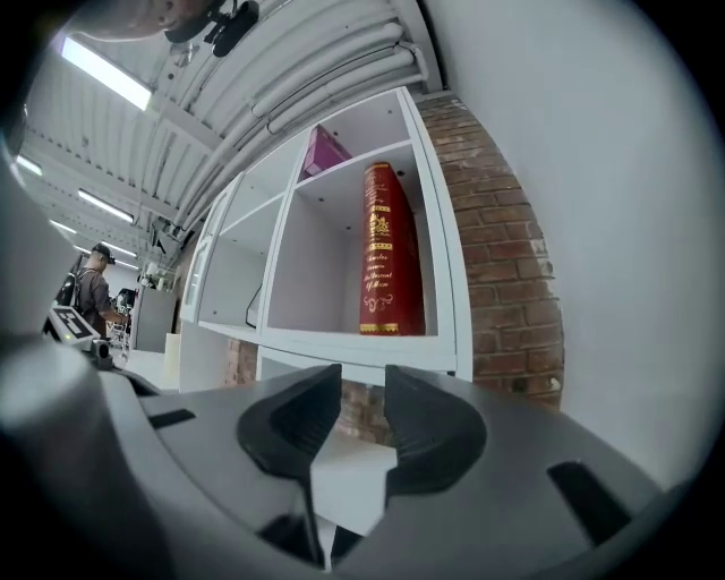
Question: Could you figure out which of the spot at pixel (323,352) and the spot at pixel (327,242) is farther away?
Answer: spot at pixel (327,242)

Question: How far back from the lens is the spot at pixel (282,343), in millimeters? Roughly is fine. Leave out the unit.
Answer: 229

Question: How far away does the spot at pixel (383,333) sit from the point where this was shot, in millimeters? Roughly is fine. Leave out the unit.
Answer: 180

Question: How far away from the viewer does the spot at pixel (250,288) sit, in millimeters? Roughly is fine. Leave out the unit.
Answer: 622

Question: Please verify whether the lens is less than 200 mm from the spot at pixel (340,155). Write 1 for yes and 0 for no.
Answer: 0

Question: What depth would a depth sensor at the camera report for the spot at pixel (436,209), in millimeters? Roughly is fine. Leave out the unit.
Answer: 183

